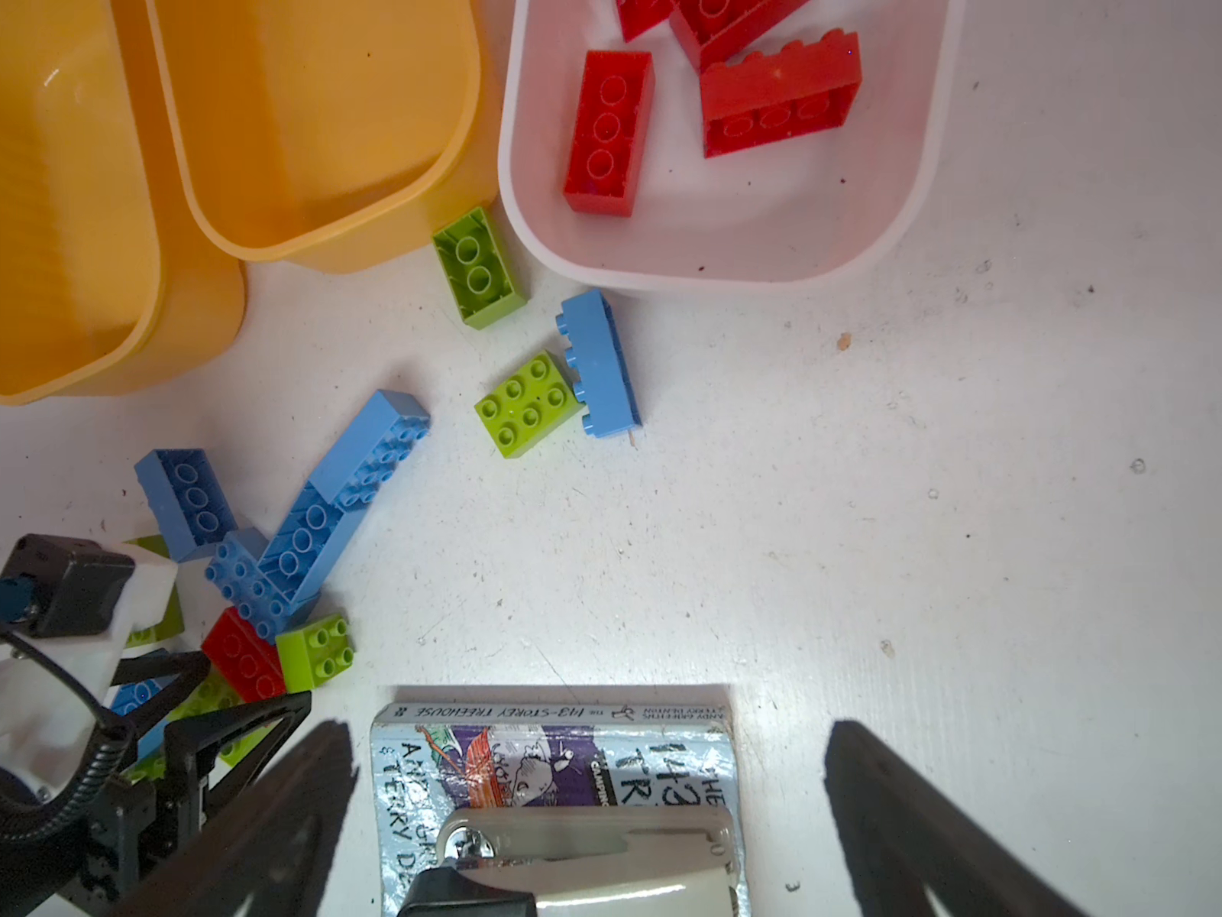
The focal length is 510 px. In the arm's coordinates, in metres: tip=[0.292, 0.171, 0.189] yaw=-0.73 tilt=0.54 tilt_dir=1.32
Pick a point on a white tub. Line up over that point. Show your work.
White tub: at (752, 222)
Spot straight below the gripper: (670, 562)
Error right in the image ≈ 0.041 m
Error up in the image ≈ 0.158 m
Image right, in the arm's axes = (cos(yaw), sin(yaw)) = (cos(-0.73), sin(-0.73)) = (0.745, -0.667)
Image up, in the arm's axes = (-sin(yaw), cos(yaw)) = (0.667, 0.745)
Move = error right × image right + error up × image up = 0.041 × (0.745, -0.667) + 0.158 × (0.667, 0.745) = (0.136, 0.090) m
Target = tip + move = (0.292, 0.171) + (0.136, 0.090) = (0.428, 0.261) m
Length of the move = √(0.136² + 0.090²) = 0.163 m
Lined up to begin with (within 0.02 m)? 0.163 ≥ 0.02, so no
